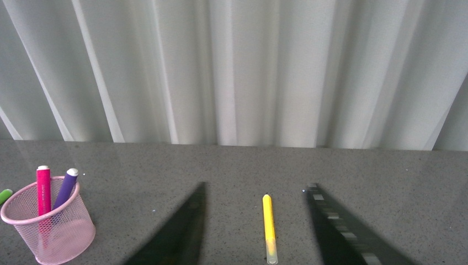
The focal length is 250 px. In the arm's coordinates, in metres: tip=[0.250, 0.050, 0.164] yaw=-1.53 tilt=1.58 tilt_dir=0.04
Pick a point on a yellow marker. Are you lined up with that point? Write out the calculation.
Yellow marker: at (269, 226)
Spot straight below the gripper: below the image
Error right in the image ≈ 0.025 m
Error up in the image ≈ 0.191 m
Image right, in the arm's axes = (cos(yaw), sin(yaw)) = (cos(-1.53), sin(-1.53)) = (0.041, -0.999)
Image up, in the arm's axes = (-sin(yaw), cos(yaw)) = (0.999, 0.041)
Move = error right × image right + error up × image up = 0.025 × (0.041, -0.999) + 0.191 × (0.999, 0.041) = (0.192, -0.017) m
Target = tip + move = (0.250, 0.050) + (0.192, -0.017) = (0.442, 0.033) m
Distance to move = √(0.192² + (-0.017)²) = 0.193 m
Lined up (within 0.02 m)? 0.193 ≥ 0.02, so no
